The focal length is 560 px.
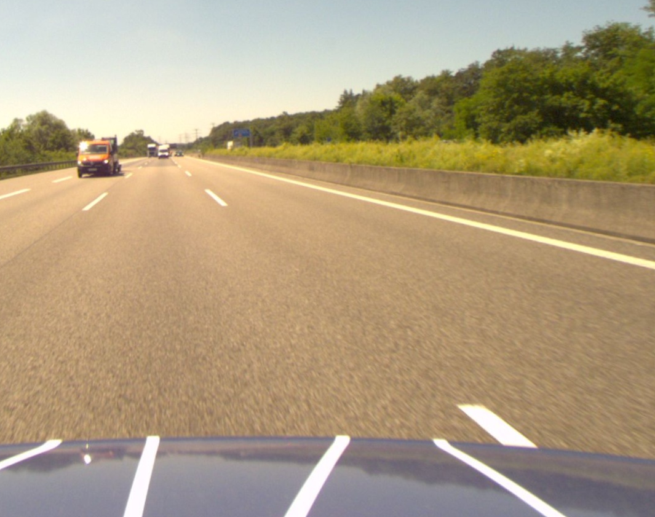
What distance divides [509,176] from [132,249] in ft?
27.8

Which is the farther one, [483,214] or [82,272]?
[483,214]

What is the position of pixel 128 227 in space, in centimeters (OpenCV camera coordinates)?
(-417, -54, 1127)

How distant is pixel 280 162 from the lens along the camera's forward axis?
1338 inches

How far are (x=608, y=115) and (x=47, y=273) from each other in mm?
60358

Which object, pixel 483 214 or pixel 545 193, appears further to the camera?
pixel 483 214

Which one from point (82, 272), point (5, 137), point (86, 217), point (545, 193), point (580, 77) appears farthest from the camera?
point (580, 77)

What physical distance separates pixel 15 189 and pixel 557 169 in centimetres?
2059

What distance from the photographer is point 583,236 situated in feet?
36.0

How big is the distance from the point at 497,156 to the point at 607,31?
86.4 m

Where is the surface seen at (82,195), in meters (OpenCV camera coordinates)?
(-9.19, -2.17, 19.52)

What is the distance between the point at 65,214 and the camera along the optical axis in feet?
44.7

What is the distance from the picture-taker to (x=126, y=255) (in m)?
8.47

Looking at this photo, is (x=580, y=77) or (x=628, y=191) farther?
(x=580, y=77)

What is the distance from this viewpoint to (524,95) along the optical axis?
5558cm

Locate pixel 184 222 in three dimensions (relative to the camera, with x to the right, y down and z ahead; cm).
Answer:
(-312, -71, 1189)

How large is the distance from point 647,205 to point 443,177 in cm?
602

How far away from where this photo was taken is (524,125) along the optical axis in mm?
55182

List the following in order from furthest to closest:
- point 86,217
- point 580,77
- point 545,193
point 580,77 > point 86,217 > point 545,193

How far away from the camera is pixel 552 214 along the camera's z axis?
11.8 m

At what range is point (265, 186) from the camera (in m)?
22.8

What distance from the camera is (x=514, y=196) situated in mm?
12908

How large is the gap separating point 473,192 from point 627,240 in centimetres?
439
